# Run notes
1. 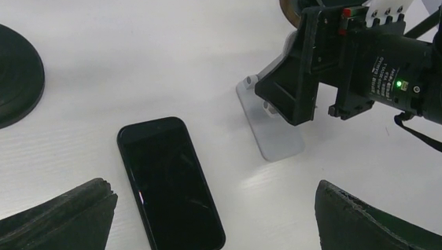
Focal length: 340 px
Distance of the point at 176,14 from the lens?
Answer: 17.7 inches.
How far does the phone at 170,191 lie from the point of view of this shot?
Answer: 13.5 inches.
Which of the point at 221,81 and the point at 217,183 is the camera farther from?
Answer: The point at 221,81.
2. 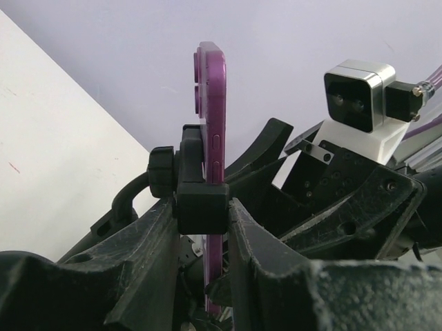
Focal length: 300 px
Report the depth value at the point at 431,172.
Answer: 9.0 inches.
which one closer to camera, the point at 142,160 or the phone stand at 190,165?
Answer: The phone stand at 190,165.
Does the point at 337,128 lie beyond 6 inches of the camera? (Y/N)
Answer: Y.
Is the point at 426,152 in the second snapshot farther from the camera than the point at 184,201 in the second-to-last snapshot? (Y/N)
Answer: Y.
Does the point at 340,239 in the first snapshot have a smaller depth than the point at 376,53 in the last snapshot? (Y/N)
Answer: Y.
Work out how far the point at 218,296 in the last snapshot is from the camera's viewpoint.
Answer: 6.0 inches.
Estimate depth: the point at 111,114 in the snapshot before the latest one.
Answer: 14.2 inches.
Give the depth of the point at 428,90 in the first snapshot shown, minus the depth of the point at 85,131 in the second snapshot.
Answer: -10.2 inches.
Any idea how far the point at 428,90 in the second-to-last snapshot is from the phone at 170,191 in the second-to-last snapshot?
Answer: 9.5 inches.
